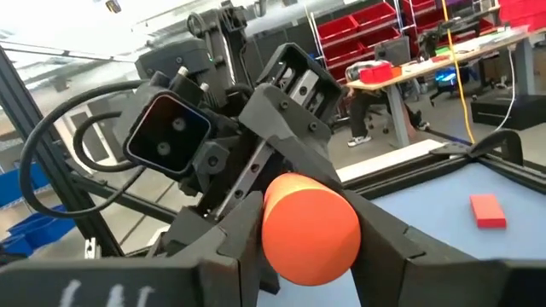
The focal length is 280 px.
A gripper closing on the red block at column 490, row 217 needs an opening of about 4 cm.
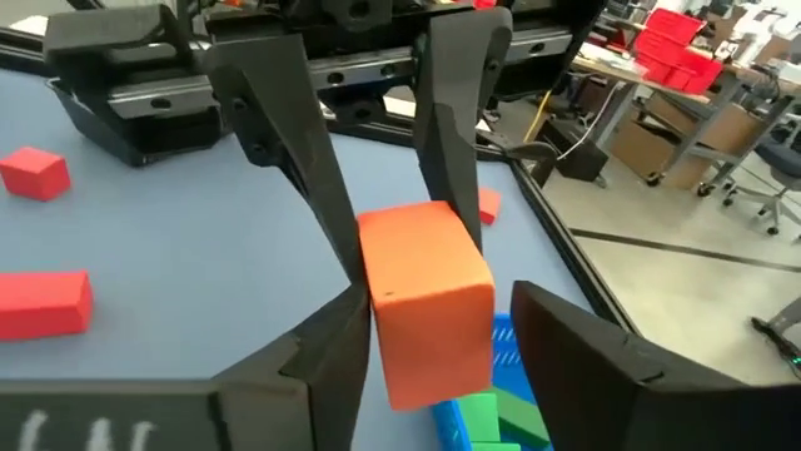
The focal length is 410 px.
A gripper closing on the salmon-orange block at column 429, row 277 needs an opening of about 3 cm.
